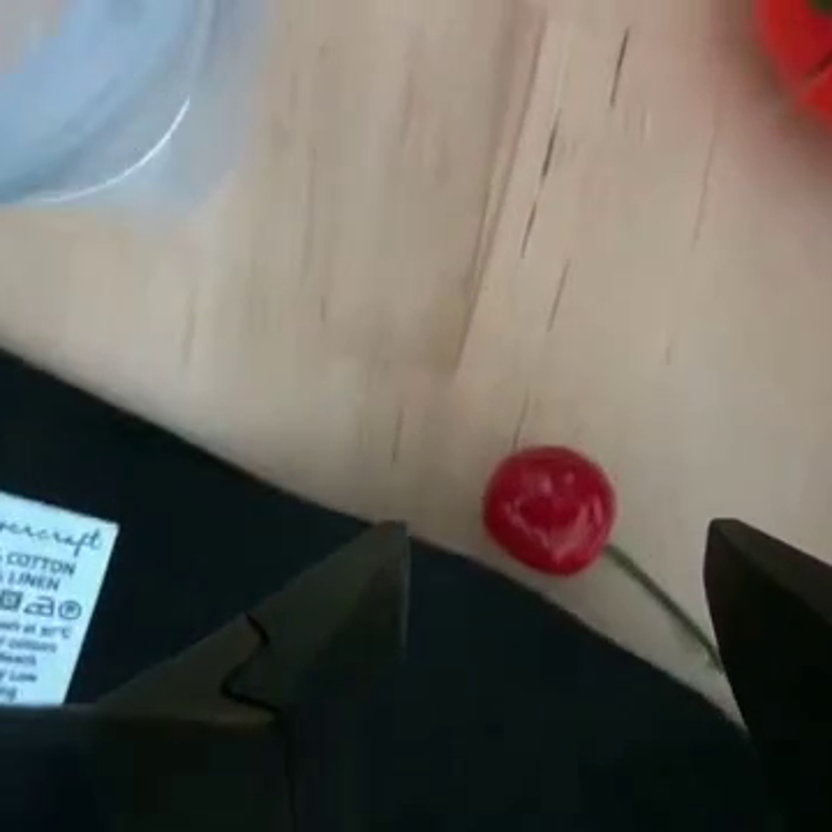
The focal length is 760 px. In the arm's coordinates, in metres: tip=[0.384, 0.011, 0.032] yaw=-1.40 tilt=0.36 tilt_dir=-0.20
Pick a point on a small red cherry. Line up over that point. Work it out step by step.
Small red cherry: at (551, 509)
Where the gripper would land: (538, 526)
Offset right in the image ≈ 0.002 m
Offset up in the image ≈ 0.003 m
Image right, in the arm's axes = (cos(yaw), sin(yaw)) = (cos(-1.40), sin(-1.40)) = (0.170, -0.985)
Image up, in the arm's axes = (-sin(yaw), cos(yaw)) = (0.985, 0.170)
Move = offset right × image right + offset up × image up = 0.002 × (0.170, -0.985) + 0.003 × (0.985, 0.170) = (0.003, -0.001) m
Goal = tip + move = (0.384, 0.011) + (0.003, -0.001) = (0.387, 0.010) m
Length of the move = √(0.003² + (-0.001)²) = 0.003 m
Lined up before the move (within 0.02 m)? 0.003 < 0.02, so yes
